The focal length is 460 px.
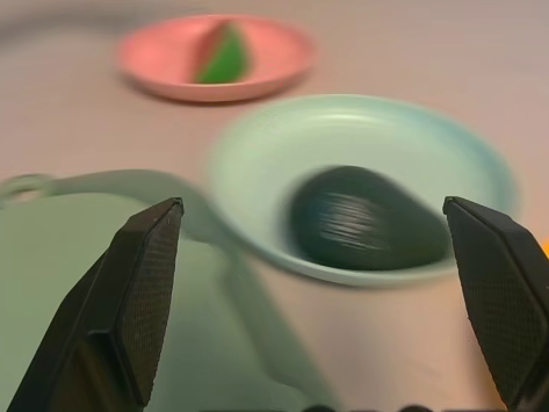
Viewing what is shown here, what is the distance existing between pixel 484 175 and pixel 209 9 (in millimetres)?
403

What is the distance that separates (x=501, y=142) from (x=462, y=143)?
0.148 ft

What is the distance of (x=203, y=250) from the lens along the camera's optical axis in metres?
0.25

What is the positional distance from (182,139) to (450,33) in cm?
35.4

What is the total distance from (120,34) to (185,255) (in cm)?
34.1

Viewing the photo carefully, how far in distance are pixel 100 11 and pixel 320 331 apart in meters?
0.49

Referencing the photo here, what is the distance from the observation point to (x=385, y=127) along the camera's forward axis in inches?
13.17

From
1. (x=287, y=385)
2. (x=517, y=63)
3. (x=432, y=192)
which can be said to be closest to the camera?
(x=287, y=385)

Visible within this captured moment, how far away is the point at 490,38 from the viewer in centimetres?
49.8

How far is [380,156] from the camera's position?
0.31 meters

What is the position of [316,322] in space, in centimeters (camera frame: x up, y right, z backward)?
(-5.5, 2.0, -22.1)

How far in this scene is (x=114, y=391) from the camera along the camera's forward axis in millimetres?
86

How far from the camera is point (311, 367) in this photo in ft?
0.67

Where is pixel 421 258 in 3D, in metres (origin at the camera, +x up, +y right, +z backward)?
(-0.025, 0.072, -0.224)

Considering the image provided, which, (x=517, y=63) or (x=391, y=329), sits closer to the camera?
(x=391, y=329)

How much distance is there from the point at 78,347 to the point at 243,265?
0.17m

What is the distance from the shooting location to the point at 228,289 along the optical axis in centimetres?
23.1

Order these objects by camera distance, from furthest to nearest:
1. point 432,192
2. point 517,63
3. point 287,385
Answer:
point 517,63
point 432,192
point 287,385

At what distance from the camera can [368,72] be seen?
0.43 m

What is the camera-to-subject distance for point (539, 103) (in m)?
0.39

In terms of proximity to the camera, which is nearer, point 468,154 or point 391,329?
point 391,329

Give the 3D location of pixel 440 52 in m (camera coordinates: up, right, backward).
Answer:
(0.159, 0.173, -0.466)
